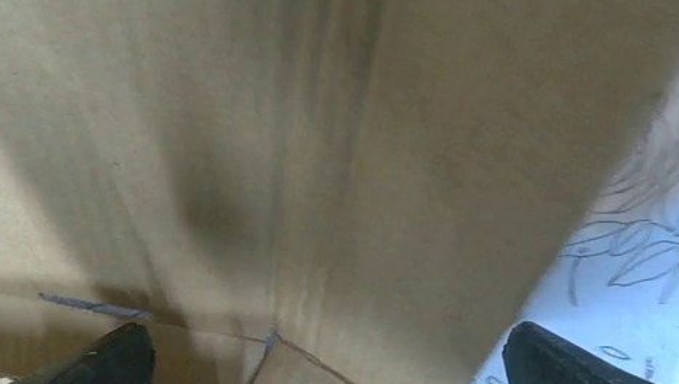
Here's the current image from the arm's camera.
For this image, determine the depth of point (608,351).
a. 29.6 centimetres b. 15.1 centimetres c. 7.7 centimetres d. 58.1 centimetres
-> b.
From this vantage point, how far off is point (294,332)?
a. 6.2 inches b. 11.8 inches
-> a.
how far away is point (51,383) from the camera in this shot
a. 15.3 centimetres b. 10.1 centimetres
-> b.
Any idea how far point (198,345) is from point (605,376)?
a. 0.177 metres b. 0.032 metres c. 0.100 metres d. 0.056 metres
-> c.
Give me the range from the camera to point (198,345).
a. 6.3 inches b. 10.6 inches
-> a.
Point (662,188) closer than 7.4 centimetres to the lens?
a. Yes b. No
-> b.
